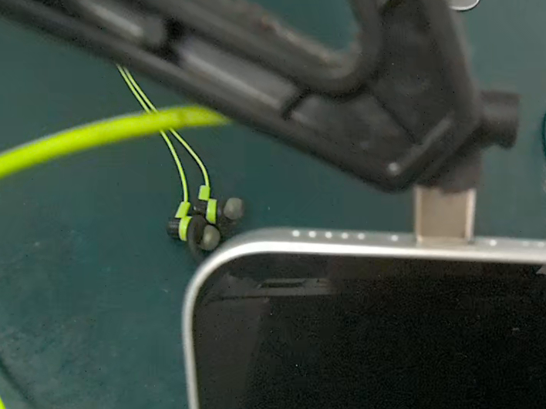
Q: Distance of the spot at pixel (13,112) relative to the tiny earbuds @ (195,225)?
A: 11.3 cm
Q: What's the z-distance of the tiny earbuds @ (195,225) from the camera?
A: Estimated at 29.1 cm.
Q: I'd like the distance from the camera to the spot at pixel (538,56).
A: It's about 45.8 cm away.
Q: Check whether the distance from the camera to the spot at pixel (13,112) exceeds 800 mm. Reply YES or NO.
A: NO
